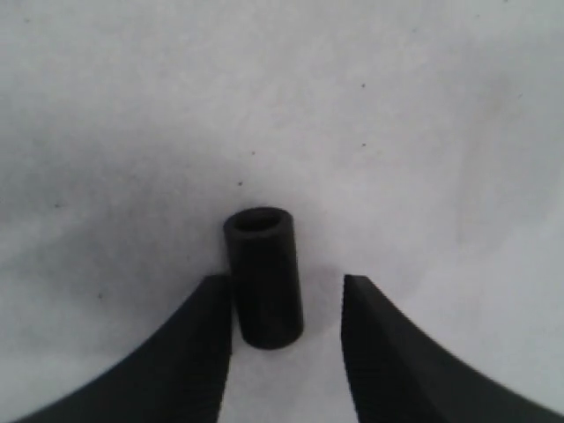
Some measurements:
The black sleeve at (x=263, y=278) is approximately 1.7 centimetres in width.
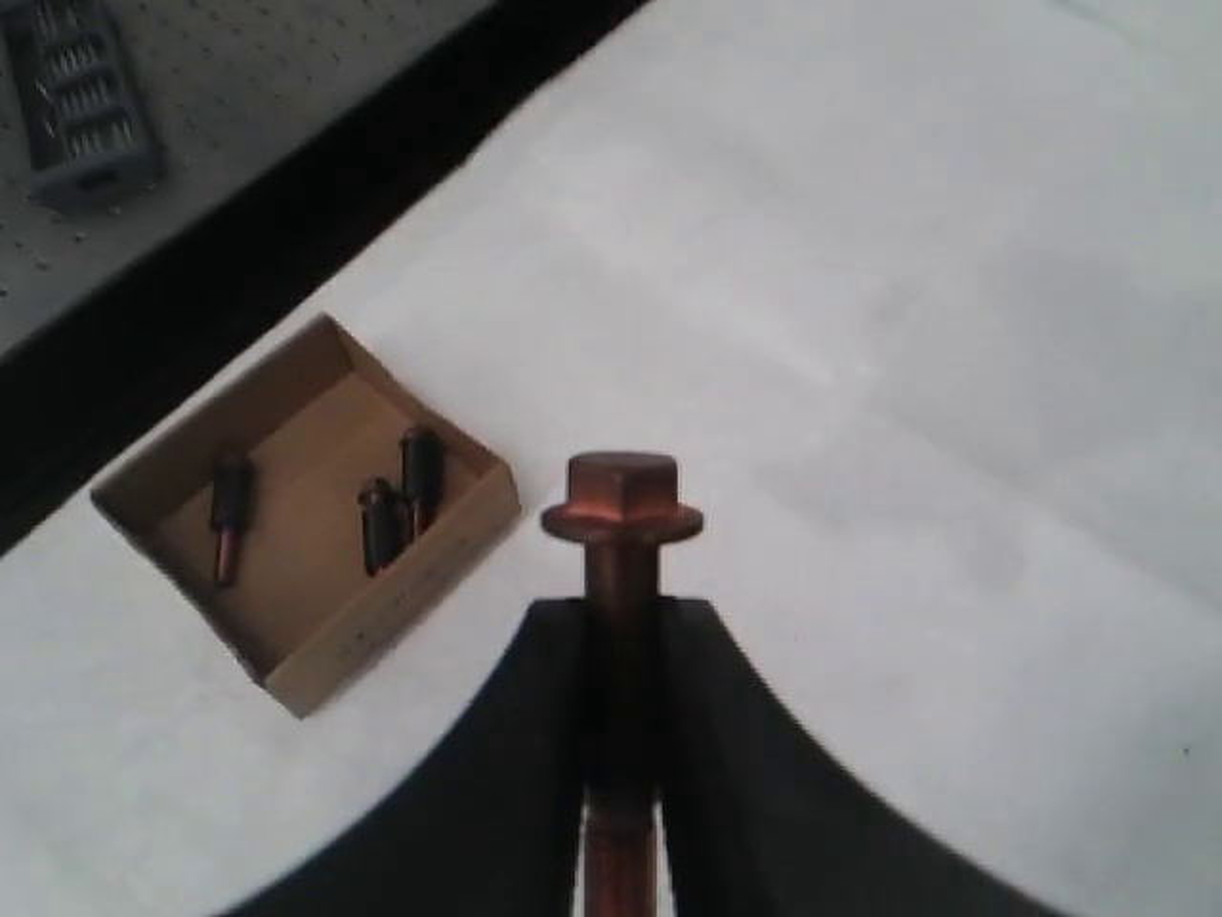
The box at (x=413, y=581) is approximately 15.1 centimetres in width.
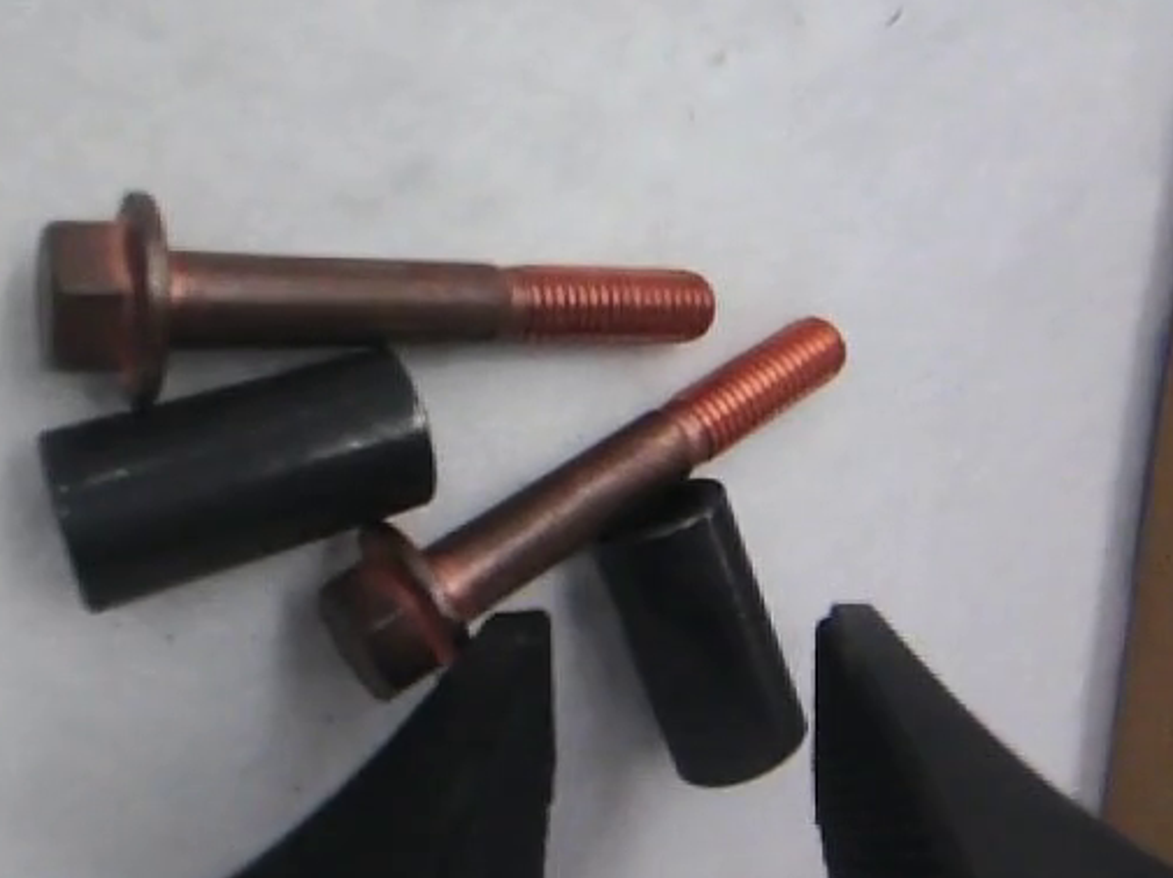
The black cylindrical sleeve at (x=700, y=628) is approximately 1.7 centimetres in width.
